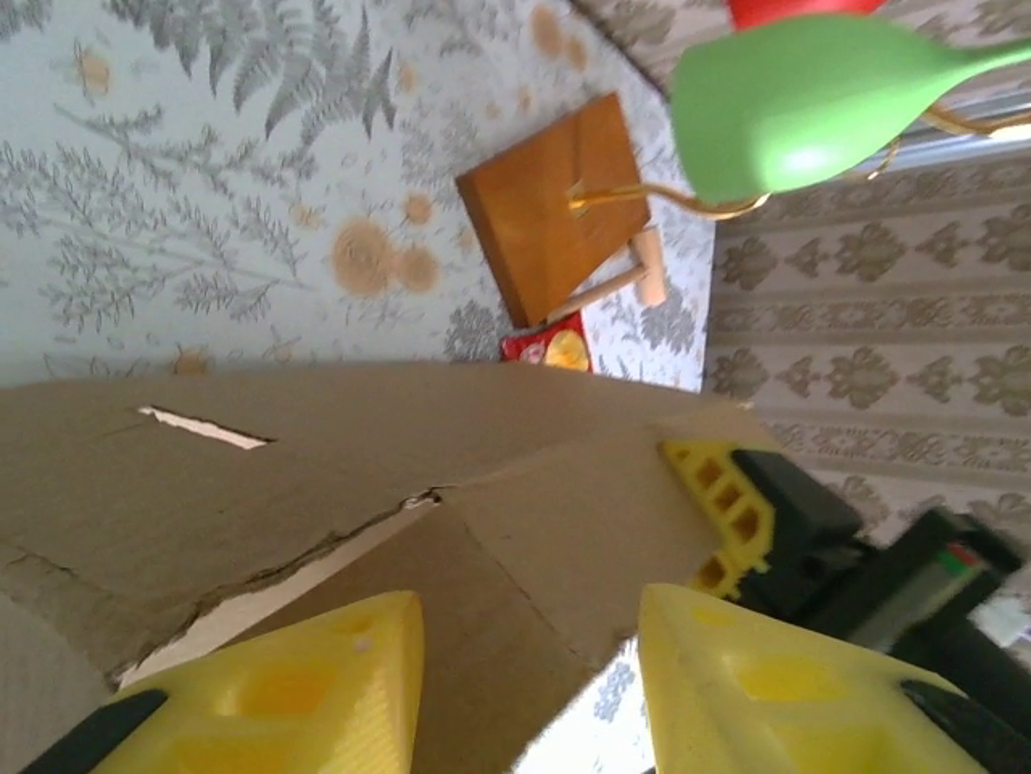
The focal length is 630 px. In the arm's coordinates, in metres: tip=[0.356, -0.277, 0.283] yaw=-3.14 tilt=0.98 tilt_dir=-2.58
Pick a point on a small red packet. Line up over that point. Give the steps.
Small red packet: at (559, 345)
Where the gripper would land: (36, 479)
Error right in the image ≈ 0.334 m
Error up in the image ≈ 0.069 m
Image right, in the arm's axes = (cos(yaw), sin(yaw)) = (cos(-3.14), sin(-3.14)) = (-1.000, -0.002)
Image up, in the arm's axes = (-sin(yaw), cos(yaw)) = (0.002, -1.000)
Move = error right × image right + error up × image up = 0.334 × (-1.000, -0.002) + 0.069 × (0.002, -1.000) = (-0.334, -0.070) m
New position = tip + move = (0.356, -0.277) + (-0.334, -0.070) = (0.022, -0.347) m
Distance to move = √((-0.334)² + (-0.070)²) = 0.341 m
Lined up to begin with (within 0.02 m)? 0.341 ≥ 0.02, so no
